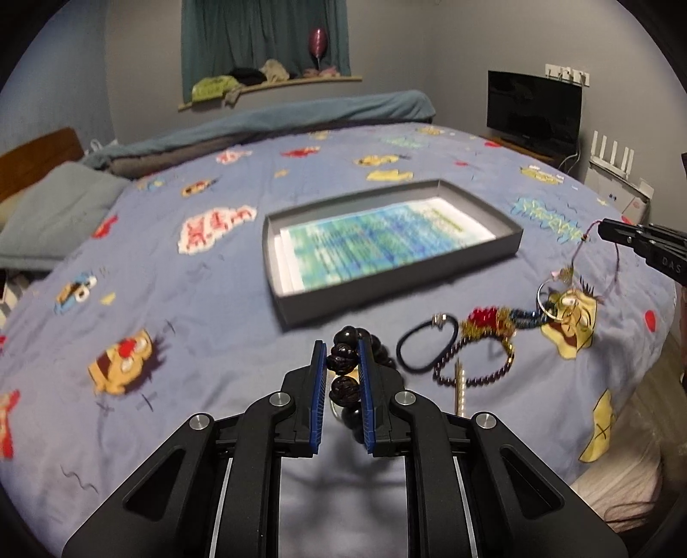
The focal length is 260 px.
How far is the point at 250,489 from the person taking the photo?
0.040 meters

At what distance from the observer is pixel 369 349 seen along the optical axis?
0.106m

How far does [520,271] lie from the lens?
0.857 feet

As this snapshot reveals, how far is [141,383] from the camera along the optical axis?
0.187 m

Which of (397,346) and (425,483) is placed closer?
(425,483)

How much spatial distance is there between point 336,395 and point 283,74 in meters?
2.632

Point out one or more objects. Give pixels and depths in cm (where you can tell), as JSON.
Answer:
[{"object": "black hair tie", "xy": [426, 344]}, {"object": "grey shallow box", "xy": [494, 253], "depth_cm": 26.8}, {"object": "ring", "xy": [549, 300]}, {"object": "purple bead bracelet", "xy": [472, 377]}, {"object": "dark beaded bracelet", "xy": [343, 365]}]

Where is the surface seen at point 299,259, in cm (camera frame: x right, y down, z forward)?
(-5.4, -2.9, 32.2)

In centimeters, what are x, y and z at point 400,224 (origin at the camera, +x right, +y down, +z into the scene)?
(8.1, -8.4, 36.5)

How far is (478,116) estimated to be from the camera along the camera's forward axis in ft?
5.055

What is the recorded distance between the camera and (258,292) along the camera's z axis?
11.32 inches

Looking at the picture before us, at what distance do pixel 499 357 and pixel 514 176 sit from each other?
55.2 cm

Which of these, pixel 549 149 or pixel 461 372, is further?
pixel 549 149

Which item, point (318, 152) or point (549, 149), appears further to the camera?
point (549, 149)

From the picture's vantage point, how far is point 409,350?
0.210 metres

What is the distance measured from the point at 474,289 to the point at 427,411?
8.53 inches

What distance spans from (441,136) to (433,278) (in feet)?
2.898

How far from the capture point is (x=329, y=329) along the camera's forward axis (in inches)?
9.16
